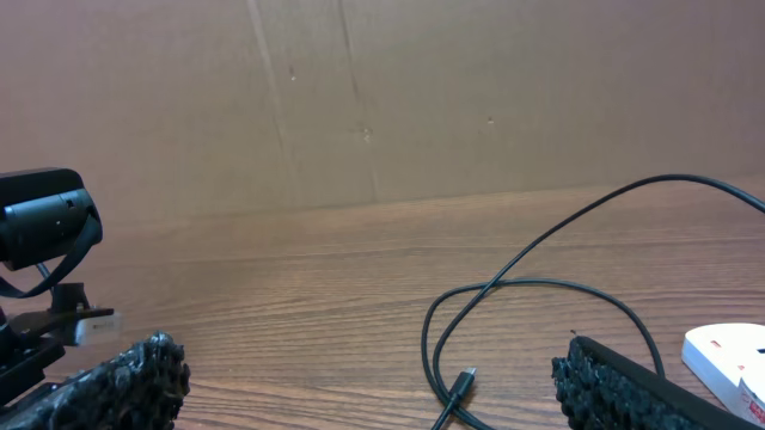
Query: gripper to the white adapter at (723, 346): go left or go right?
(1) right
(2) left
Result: 1
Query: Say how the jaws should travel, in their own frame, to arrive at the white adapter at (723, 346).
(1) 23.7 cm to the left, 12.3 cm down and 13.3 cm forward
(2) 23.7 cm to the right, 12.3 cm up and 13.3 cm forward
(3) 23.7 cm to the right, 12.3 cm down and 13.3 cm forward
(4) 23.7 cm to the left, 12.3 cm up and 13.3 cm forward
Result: 3
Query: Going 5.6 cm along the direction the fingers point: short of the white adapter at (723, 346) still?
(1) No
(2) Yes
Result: 2
